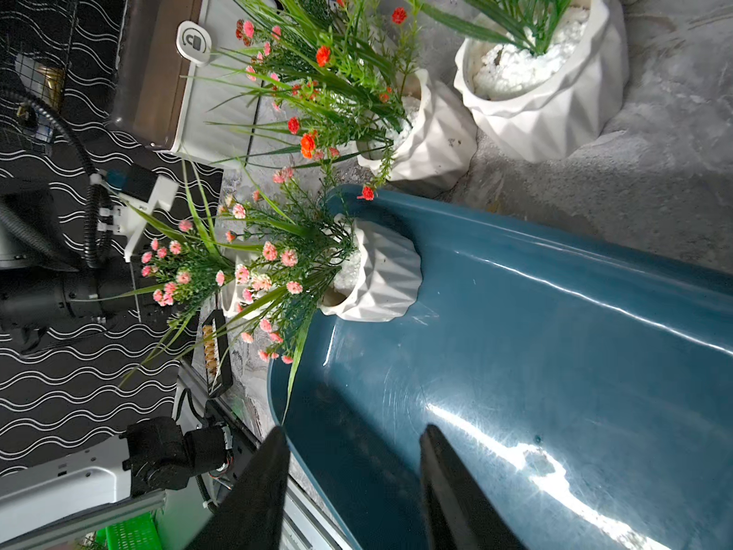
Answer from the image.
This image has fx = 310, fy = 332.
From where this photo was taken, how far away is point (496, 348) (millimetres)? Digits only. 252
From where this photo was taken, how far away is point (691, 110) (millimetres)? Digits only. 192
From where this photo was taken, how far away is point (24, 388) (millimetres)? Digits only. 531
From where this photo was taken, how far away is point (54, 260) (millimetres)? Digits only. 281
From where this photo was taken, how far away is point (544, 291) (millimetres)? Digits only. 233
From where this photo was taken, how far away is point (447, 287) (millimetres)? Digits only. 286
